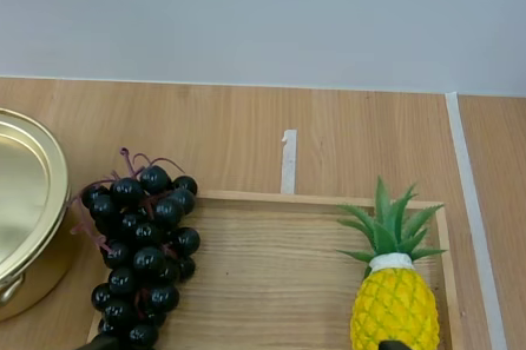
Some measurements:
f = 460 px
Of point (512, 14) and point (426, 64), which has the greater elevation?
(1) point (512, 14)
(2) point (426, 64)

1

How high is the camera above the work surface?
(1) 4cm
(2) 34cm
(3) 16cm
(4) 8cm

2

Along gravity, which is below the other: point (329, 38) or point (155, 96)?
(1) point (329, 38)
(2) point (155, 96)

2

